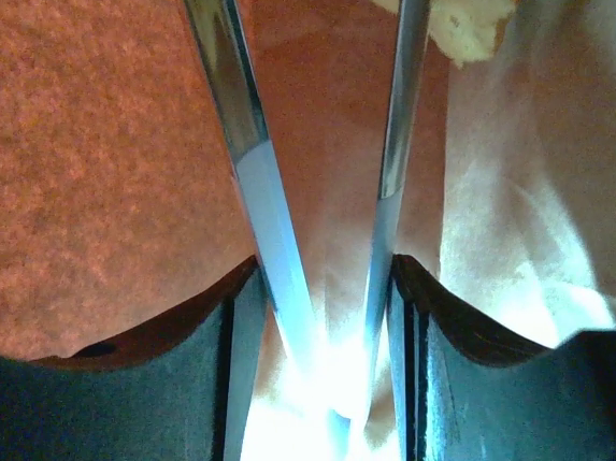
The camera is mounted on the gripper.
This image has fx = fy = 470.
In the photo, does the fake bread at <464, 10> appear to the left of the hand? No
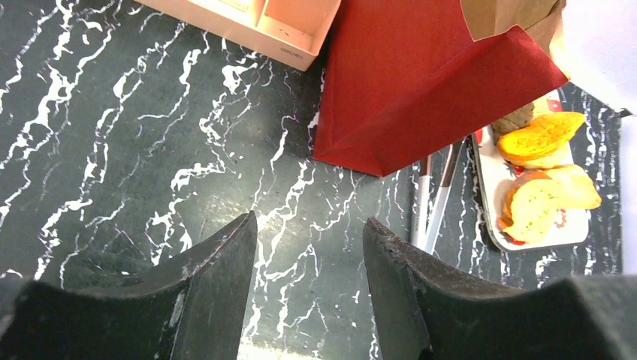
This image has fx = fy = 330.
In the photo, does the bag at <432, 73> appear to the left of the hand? No
